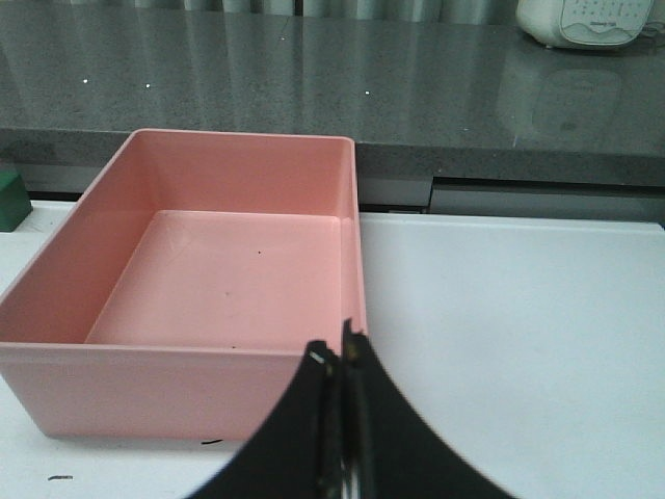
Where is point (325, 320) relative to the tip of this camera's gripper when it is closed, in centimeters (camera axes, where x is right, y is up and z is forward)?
(-0.6, -4.5, 35.4)

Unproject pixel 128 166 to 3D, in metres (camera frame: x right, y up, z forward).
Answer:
(-0.206, 0.072, 0.527)

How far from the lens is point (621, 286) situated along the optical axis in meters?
0.533

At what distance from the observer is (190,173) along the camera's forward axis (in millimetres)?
580

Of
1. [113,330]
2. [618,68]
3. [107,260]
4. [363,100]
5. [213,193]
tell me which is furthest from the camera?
[618,68]

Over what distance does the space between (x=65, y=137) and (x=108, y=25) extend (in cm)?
47.7

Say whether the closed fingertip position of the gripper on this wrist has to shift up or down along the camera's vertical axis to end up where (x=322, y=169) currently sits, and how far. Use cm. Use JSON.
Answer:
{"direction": "up", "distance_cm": 10.8}

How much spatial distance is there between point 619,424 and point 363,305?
0.229 metres

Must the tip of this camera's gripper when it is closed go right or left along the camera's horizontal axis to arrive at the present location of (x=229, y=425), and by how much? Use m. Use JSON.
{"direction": "left", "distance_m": 0.072}

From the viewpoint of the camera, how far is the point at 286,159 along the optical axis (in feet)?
1.872

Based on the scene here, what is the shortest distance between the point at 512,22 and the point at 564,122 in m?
0.562

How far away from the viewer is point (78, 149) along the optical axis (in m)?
0.586

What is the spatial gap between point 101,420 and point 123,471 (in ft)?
0.122

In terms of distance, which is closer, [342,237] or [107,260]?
[107,260]

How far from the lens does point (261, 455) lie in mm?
71

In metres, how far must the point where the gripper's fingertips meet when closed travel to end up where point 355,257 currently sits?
0.273

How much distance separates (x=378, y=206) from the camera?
2.104ft

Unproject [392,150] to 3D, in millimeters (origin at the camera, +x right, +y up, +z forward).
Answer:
(72, 100, 586)

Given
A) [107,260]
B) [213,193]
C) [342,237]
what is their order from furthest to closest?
[213,193]
[342,237]
[107,260]

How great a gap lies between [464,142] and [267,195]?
0.776ft

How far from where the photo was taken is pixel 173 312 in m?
0.471

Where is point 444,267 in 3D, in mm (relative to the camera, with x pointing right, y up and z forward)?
(123, -32, 546)

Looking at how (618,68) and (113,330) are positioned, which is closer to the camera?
(113,330)

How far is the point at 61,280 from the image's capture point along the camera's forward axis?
400mm

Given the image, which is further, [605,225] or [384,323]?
[605,225]

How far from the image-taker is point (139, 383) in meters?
0.324

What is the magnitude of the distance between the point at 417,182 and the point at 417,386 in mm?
276
